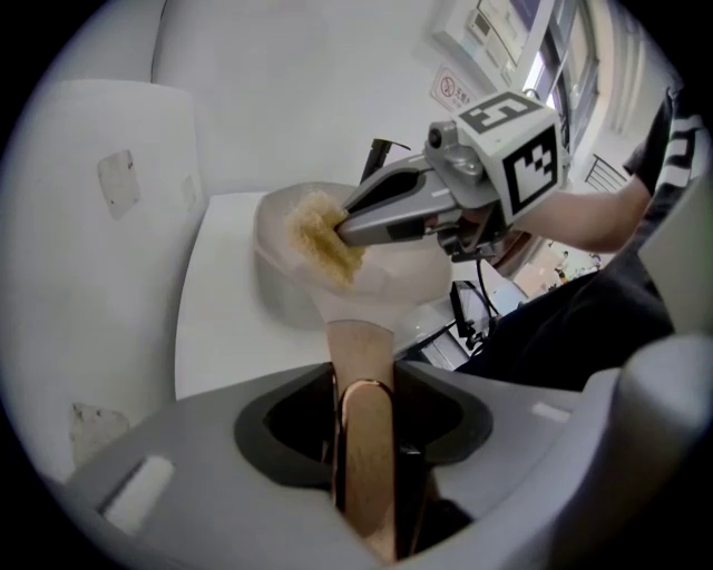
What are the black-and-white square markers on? The other gripper
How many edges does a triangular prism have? A triangular prism has nine edges.
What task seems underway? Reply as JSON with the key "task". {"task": "scrubbing a pan with a yellowish pad"}
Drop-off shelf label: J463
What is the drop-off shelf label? J463
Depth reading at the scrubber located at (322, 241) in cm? 12.5
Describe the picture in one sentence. A wide-angle gripper view shows a pale pan held by its handle while a second gripper with black-and-white markers presses a yellowish sponge-like pad to it.
